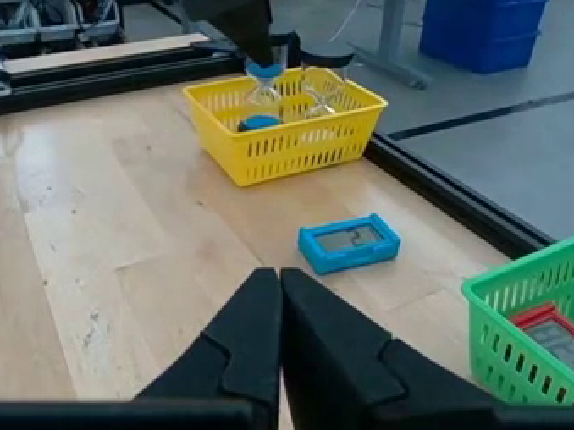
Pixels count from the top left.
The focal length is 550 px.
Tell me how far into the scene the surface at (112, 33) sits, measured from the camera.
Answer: The surface at (112, 33) sits about 6.6 feet away.
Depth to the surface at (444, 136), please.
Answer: About 7.6 feet from the camera.
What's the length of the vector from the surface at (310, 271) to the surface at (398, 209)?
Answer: That's roughly 0.4 feet.
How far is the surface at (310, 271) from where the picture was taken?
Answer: Roughly 1.2 feet.
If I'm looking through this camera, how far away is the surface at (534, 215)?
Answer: That's 6.1 feet.
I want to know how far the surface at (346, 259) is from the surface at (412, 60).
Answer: The distance is about 9.5 feet.
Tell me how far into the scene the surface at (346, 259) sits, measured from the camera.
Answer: The depth is 1.2 feet.
